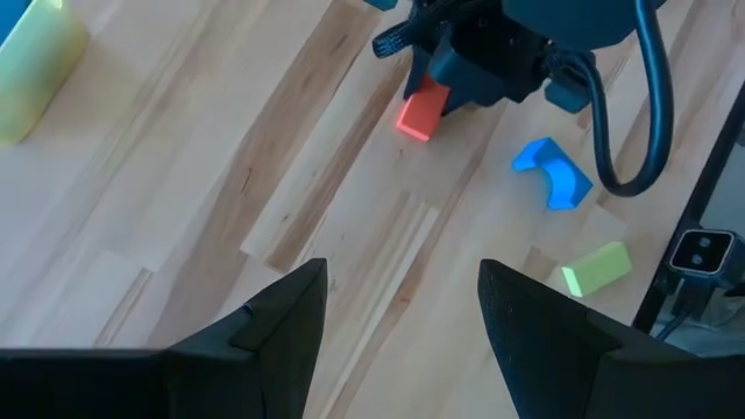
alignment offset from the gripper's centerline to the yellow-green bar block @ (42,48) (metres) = left: 0.23, up: 0.07
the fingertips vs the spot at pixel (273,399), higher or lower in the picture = higher
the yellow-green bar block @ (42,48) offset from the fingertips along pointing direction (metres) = 0.17
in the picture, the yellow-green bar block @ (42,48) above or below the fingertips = above
